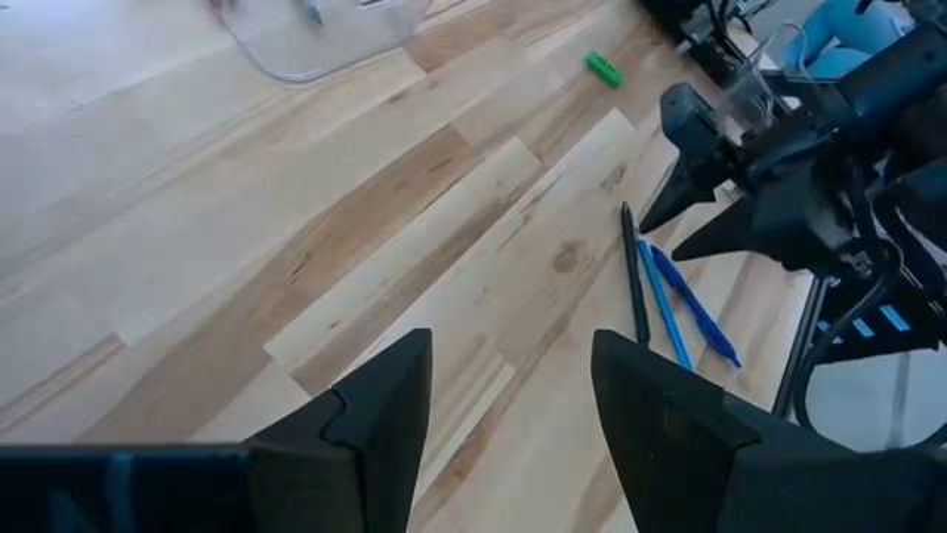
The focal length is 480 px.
Please report the left/right offset of the black pen at pixel (642, 330) from the gripper. No need to be exact.
5in right
Please report the left/right offset of the blue pen at pixel (708, 326) from the gripper. No need to be exact.
8in right
What depth does the camera see the blue pen at pixel (708, 326) at? No need to be exact.
18in
Determine the axial distance between the fingertips and the black pen at pixel (642, 330). No need to be exact.
11in
